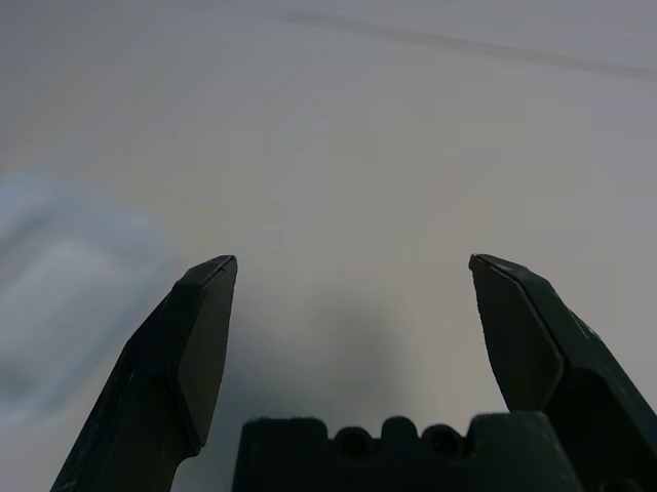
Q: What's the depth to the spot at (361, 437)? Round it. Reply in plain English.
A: 0.06 m from the camera.
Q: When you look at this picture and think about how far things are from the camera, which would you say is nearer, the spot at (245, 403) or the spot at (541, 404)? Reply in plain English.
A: Going with the spot at (541, 404).
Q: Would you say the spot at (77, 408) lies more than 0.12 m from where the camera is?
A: yes
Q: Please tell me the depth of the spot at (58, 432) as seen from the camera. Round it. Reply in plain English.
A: Maybe 0.20 m.
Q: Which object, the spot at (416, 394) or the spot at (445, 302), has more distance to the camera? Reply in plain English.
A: That's the spot at (445, 302).
